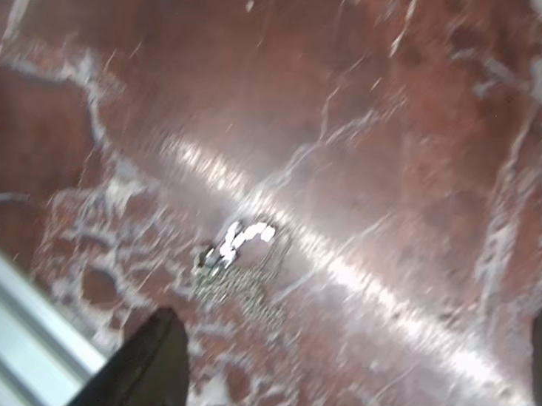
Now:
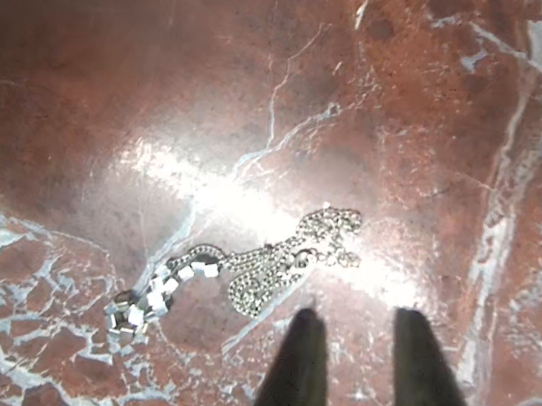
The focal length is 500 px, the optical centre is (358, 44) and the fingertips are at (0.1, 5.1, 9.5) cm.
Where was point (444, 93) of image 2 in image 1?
[459, 112]
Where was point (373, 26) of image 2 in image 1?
[405, 55]
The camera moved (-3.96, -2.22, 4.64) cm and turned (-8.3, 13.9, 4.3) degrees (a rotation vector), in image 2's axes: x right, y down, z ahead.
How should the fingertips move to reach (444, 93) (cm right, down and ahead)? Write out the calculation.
Match in image 1: (459, 112)
Lens distortion: small
Without the rotation = (459, 112) rotated by (8.3, -13.9, -4.3) degrees = (338, 35)
Disparity in x = 338 - 444 = -106 px
Pixels from centre = 338 - 358 = -20 px
Depth = (focal length × move right - pixels from centre × move ahead) / disparity = (500 × (-3.96) - (-20) × 4.64) / (-106) = (-1980 - (-92.8)) / (-106) = -1887.2 / (-106) = 17.8 cm
Right of the camera = (x - centre x) × depth / focal length = (444 - 358) × 17.8 / 500 = 3.1 cm
Down from the camera = (y - centre y) × depth / focal length = (93 - 44) × 17.8 / 500 = 1.7 cm
Offset = (right, down, depth) - fingertips = (3.1, 1.7, 17.8) - (0.1, 5.1, 9.5) = (3.0, -3.4, 8.3) cm
Between the fingers? no
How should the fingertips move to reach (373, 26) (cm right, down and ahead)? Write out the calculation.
Match in image 1: (405, 55)
Lens distortion: small
Without the rotation = (405, 55) rotated by (8.3, -13.9, -4.3) degrees = (281, -17)
Disparity in x = 281 - 373 = -92 px
Pixels from centre = 281 - 358 = -77 px
Depth = (focal length × move right - pixels from centre × move ahead) / disparity = (500 × (-3.96) - (-77) × 4.64) / (-92) = (-1980 - (-357.28)) / (-92) = -1622.72 / (-92) = 17.6 cm
Right of the camera = (x - centre x) × depth / focal length = (373 - 358) × 17.6 / 500 = 0.5 cm
Down from the camera = (y - centre y) × depth / focal length = (26 - 44) × 17.6 / 500 = -0.6 cm
Offset = (right, down, depth) - fingertips = (0.5, -0.6, 17.6) - (0.1, 5.1, 9.5) = (0.4, -5.7, 8.1) cm
Between the fingers? no
